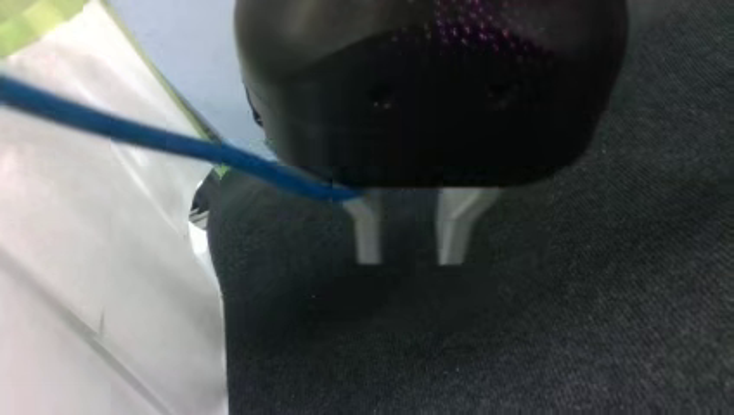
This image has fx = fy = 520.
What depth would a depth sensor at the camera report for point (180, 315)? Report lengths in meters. about 0.558 m
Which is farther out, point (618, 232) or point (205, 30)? point (205, 30)
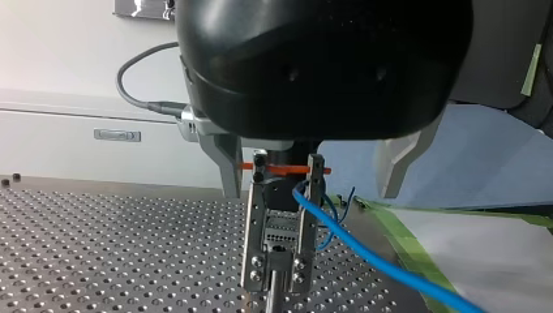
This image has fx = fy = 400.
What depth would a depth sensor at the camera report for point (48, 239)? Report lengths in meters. about 0.424 m
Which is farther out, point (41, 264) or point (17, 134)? point (17, 134)
